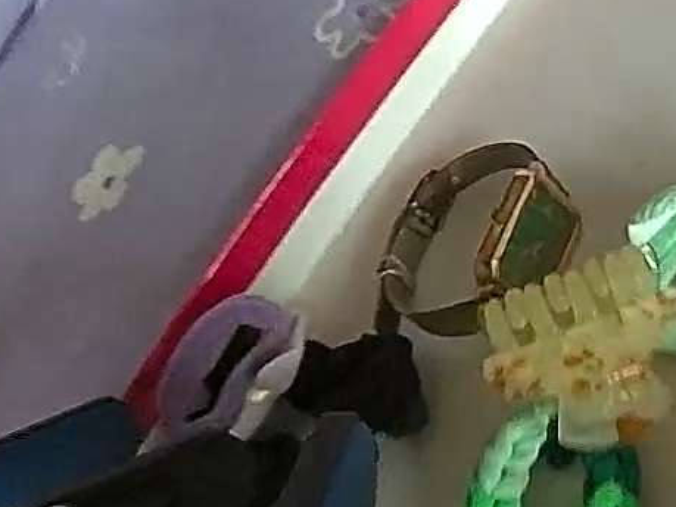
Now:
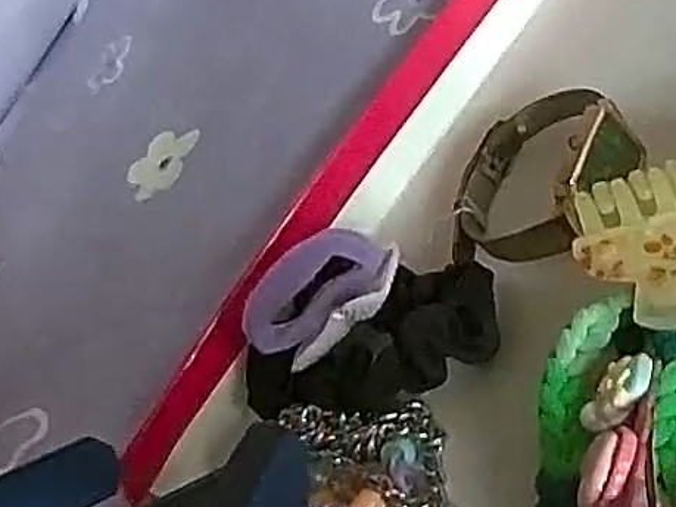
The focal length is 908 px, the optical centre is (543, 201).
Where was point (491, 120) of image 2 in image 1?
[424, 167]
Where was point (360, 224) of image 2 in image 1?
[284, 281]
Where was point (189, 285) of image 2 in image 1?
[126, 322]
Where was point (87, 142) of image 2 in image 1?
[38, 150]
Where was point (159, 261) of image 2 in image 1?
[100, 292]
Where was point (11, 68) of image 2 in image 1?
out of view
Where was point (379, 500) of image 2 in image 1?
out of view
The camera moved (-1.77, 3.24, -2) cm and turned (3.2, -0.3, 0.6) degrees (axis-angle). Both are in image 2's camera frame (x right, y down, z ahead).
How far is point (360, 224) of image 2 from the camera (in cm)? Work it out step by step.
In image 1: (284, 281)
Lens distortion: too large to triangulate
Estimated depth ≈ 30.3 cm
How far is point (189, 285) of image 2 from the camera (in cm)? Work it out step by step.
In image 1: (126, 322)
Lens distortion: too large to triangulate
Estimated depth ≈ 33.3 cm
